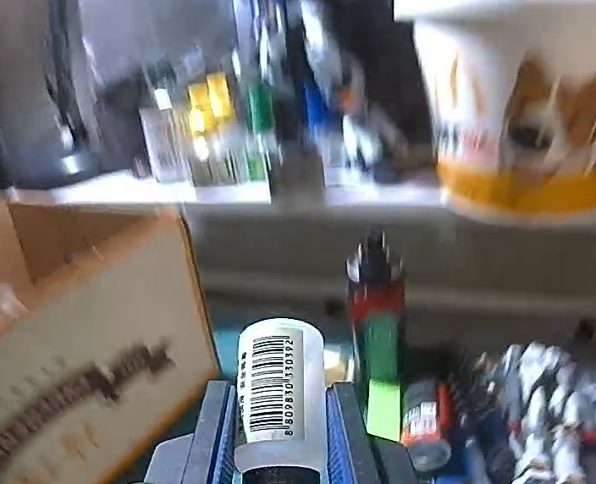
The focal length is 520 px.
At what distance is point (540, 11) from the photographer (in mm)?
245

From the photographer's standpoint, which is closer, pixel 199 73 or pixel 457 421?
pixel 457 421

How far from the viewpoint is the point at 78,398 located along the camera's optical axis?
30.7 centimetres

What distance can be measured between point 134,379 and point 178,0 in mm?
382

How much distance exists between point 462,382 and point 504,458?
7.0 centimetres

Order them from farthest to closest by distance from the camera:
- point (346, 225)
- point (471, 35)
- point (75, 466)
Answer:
1. point (346, 225)
2. point (75, 466)
3. point (471, 35)

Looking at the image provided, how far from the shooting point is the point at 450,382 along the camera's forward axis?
350 millimetres

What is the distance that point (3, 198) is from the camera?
0.504 meters

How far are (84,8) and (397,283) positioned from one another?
413 millimetres

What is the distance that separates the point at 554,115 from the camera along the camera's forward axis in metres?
0.273

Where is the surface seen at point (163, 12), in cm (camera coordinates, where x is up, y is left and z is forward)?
(24.2, 13.8, 49.8)

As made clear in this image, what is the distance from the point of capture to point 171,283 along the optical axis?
0.379 meters

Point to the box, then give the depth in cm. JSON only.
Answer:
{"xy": [11, 332], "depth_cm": 26.0}

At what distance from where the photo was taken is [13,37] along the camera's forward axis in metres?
0.645

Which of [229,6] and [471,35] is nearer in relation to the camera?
[471,35]

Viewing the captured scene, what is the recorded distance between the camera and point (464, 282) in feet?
1.542

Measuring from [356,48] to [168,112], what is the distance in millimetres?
173

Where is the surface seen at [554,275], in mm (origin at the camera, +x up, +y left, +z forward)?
(-28, -235, 438)

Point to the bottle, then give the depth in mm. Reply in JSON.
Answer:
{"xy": [279, 400], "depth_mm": 113}
